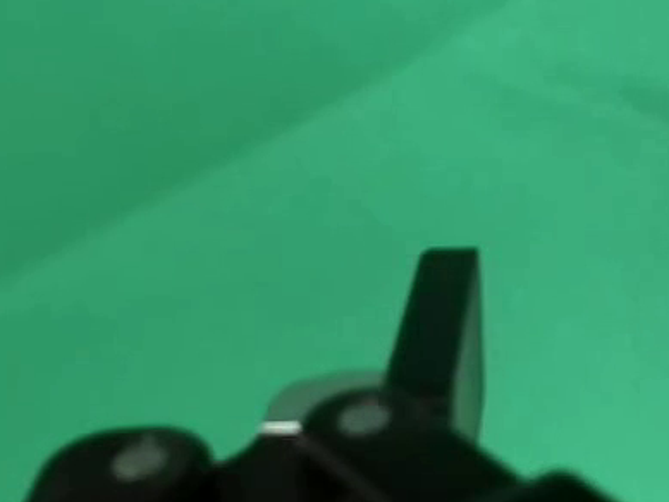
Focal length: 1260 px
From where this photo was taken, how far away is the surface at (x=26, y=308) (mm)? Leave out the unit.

673

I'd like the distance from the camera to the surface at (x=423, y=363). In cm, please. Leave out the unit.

12.8

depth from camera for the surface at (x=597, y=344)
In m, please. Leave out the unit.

0.599

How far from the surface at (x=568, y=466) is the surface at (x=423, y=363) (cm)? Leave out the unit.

53.9

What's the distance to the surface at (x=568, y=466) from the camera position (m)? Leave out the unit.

0.646

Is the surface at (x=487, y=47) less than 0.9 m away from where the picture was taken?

yes

